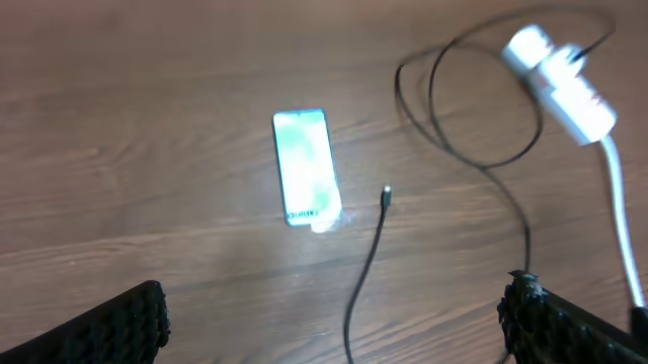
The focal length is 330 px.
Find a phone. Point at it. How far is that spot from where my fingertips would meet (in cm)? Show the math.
Where the fingertips would meet: pixel (321, 298), depth ≈ 9.5 cm
Phone: pixel (305, 156), depth ≈ 45.4 cm
Ahead = object depth − fingertip depth = 45.4 − 9.5 = 35.9 cm
Right of the fingertips ≈ -2.6 cm
Down from the fingertips ≈ -7.0 cm
Straight-line distance = √(ahead² + right² + down²) = √(35.9² + (-2.6)² + (-7.0)²) = 36.7 cm
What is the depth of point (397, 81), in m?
0.504
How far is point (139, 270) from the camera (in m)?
0.405
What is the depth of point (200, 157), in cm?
44.4
